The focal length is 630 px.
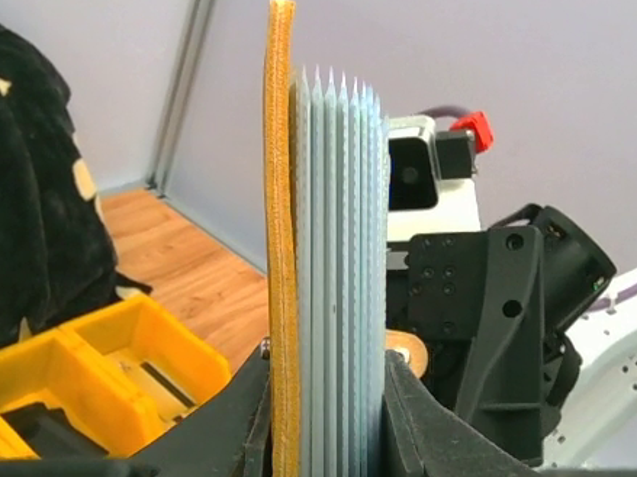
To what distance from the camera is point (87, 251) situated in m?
0.736

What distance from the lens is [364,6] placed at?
0.903m

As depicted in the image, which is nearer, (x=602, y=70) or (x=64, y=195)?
(x=64, y=195)

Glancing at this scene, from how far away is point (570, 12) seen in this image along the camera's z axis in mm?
770

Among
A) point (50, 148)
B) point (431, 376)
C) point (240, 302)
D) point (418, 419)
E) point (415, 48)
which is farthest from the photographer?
point (240, 302)

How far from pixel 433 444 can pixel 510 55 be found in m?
0.814

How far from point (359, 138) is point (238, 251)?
1.043 metres

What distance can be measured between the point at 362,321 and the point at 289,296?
0.012 m

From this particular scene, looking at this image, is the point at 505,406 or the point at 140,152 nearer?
the point at 505,406

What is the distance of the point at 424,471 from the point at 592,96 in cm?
80.6

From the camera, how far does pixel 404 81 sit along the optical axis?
2.955 ft

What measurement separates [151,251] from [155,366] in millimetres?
249

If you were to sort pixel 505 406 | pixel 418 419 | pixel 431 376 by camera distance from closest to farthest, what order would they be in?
pixel 418 419 → pixel 505 406 → pixel 431 376

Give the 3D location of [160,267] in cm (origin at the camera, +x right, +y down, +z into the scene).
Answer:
(-23.4, 4.4, 93.7)

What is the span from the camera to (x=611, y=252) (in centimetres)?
81.2

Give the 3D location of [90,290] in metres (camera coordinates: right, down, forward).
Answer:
(-0.270, 0.063, 0.750)

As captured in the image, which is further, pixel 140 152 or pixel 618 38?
pixel 140 152

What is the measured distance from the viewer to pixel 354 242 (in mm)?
97

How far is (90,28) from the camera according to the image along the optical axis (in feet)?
2.920

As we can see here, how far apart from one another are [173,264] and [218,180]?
218mm

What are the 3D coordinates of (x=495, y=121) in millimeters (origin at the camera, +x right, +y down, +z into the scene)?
(240, -158, 850)

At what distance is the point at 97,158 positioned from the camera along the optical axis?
40.58 inches

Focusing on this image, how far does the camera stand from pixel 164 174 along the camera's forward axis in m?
1.168
